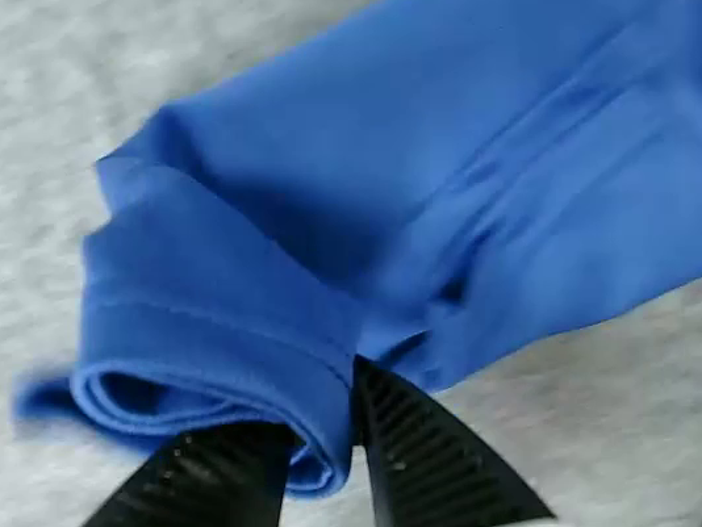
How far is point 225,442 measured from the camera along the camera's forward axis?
0.102 meters

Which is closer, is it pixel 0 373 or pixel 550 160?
pixel 550 160

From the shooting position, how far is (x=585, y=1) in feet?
0.613

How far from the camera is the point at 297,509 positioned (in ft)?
0.889

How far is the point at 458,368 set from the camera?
0.713 ft

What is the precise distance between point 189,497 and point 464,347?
141 millimetres

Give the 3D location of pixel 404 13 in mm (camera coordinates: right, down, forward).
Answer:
(16, -76, 182)

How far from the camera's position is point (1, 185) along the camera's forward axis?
232 millimetres

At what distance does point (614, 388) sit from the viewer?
251 millimetres

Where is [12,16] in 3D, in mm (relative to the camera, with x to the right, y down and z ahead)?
(-120, -88, 215)

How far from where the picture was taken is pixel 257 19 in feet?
0.699

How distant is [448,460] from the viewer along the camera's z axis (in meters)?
0.094

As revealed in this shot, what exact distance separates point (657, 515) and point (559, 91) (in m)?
0.199

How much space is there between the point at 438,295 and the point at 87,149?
14.2 cm

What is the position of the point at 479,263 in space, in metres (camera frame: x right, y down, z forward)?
(0.044, 0.000, 0.206)

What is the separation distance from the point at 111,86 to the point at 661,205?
0.652 ft

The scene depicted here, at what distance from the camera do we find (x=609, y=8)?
0.617 ft

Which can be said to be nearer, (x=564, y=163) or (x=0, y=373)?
(x=564, y=163)

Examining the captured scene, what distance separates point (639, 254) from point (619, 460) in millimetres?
105

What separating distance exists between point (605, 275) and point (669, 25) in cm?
8.3
